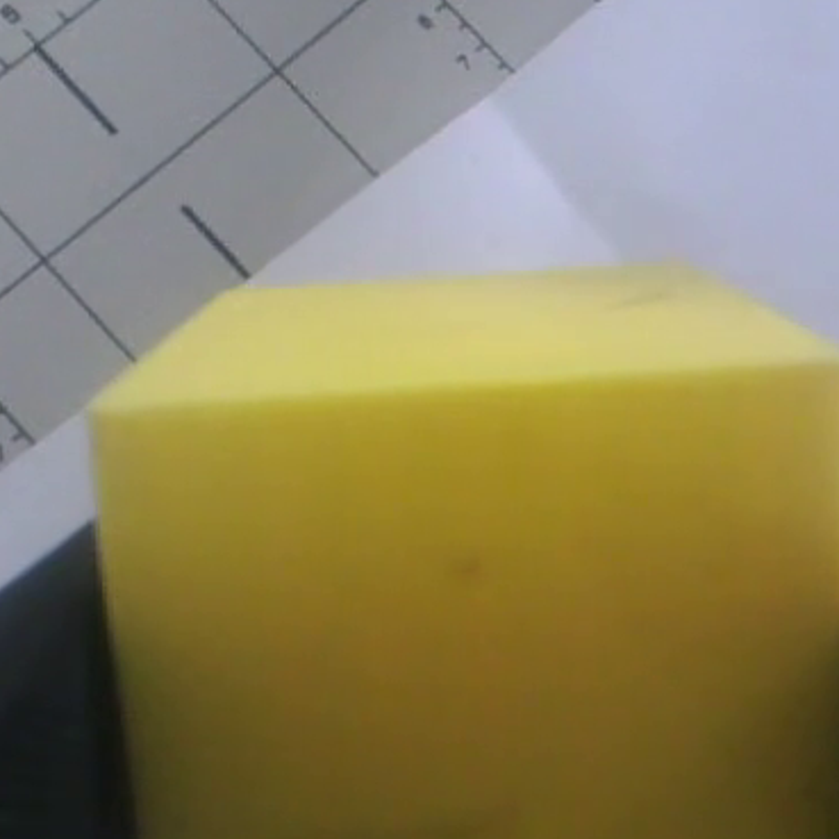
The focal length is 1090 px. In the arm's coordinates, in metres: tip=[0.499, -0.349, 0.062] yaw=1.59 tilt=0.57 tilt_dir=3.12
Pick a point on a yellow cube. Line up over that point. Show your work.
Yellow cube: at (476, 558)
Where the gripper would land: (466, 604)
Gap right in the picture ≈ -0.002 m
Gap up in the picture ≈ 0.004 m
Picture right, in the arm's axes = (cos(yaw), sin(yaw)) = (cos(1.59), sin(1.59)) = (-0.019, 1.000)
Picture up, in the arm's axes = (-sin(yaw), cos(yaw)) = (-1.000, -0.019)
Move = gap right · picture right + gap up · picture up = -0.002 · (-0.019, 1.000) + 0.004 · (-1.000, -0.019) = (-0.004, -0.002) m
New position = tip + move = (0.499, -0.349) + (-0.004, -0.002) = (0.495, -0.351) m
Distance to move = √((-0.004)² + (-0.002)²) = 0.004 m
Lined up before moving (within 0.02 m)? 0.004 < 0.02, so yes
